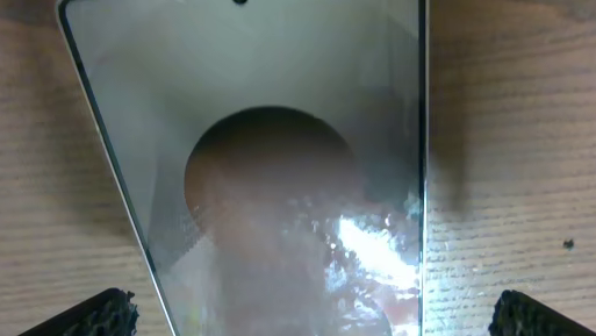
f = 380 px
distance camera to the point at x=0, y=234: 11 centimeters
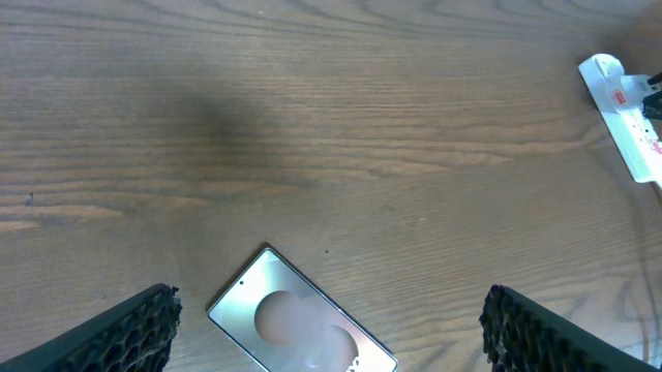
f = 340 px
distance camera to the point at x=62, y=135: 30 centimeters
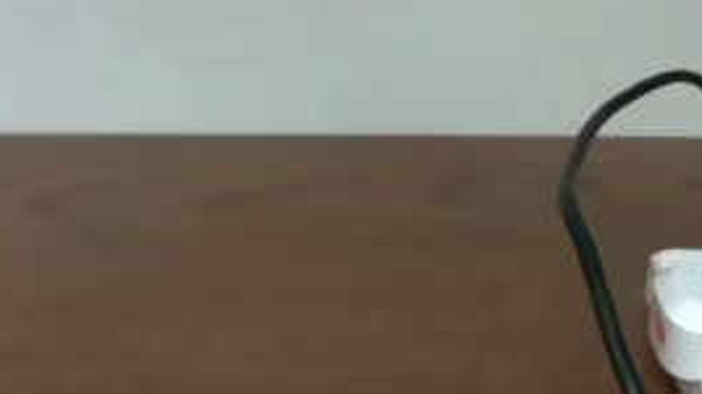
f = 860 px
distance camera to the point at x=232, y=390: 38 centimeters
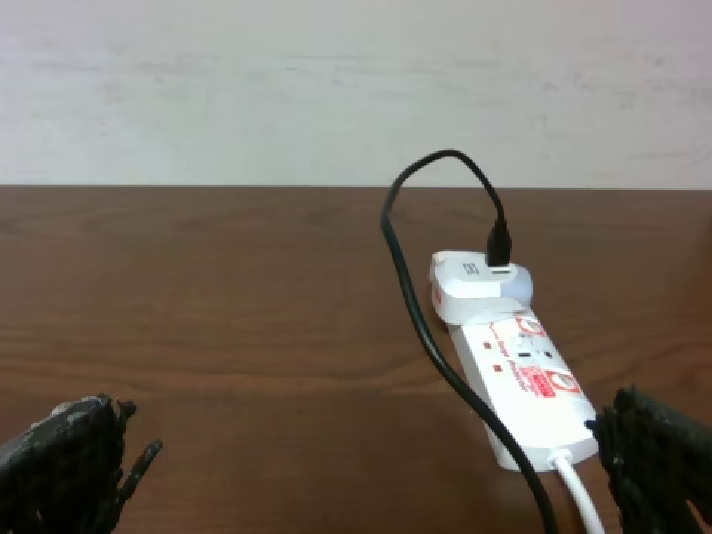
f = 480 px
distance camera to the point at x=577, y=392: 29 centimeters
